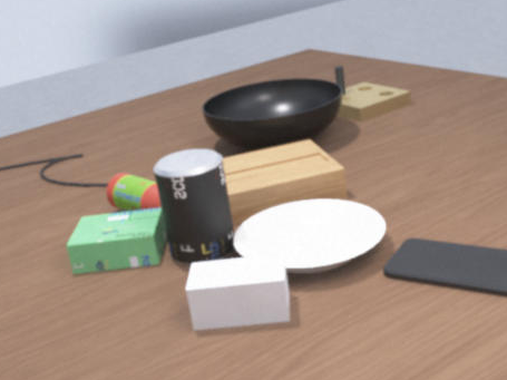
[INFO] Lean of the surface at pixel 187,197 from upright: 0 deg
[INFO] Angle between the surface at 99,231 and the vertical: 90 deg
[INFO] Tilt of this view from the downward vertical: 68 deg
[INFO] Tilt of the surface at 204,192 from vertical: 0 deg
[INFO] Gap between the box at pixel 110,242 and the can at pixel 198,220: 1 centimeter
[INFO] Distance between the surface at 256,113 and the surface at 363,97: 18 centimeters
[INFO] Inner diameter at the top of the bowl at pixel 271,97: 21 centimeters
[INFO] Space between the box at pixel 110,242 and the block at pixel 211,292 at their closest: 10 centimeters
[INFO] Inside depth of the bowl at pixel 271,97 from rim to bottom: 7 centimeters
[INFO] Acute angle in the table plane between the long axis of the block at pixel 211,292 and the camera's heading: 85 deg
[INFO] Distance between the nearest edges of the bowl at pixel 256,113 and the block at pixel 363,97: 4 centimeters
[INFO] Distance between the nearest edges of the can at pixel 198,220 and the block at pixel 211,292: 7 centimeters
